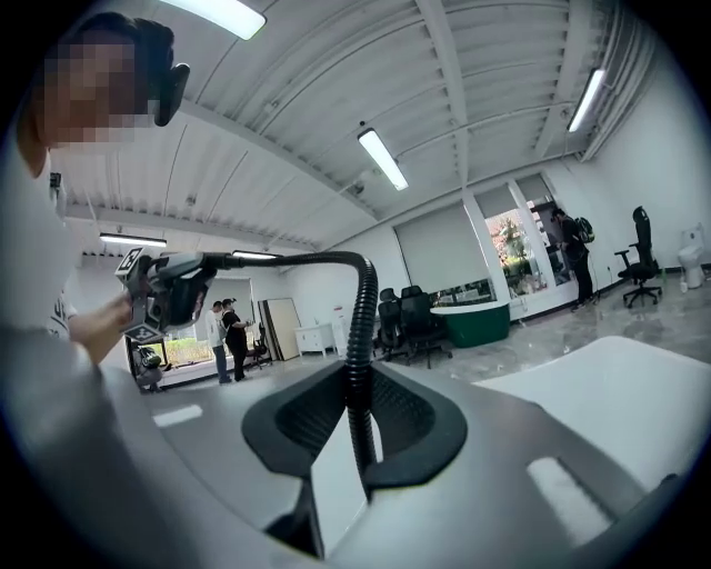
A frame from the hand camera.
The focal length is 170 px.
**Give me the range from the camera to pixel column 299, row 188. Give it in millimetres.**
Maybe 2210mm.

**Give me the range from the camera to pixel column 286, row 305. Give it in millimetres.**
Maybe 4894mm.

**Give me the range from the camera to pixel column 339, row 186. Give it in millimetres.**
Maybe 2354mm.

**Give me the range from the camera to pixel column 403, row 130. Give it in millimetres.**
Maybe 1584mm.

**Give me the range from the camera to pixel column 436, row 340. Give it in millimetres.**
Maybe 2700mm.

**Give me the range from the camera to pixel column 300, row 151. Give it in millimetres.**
Maybe 1607mm.

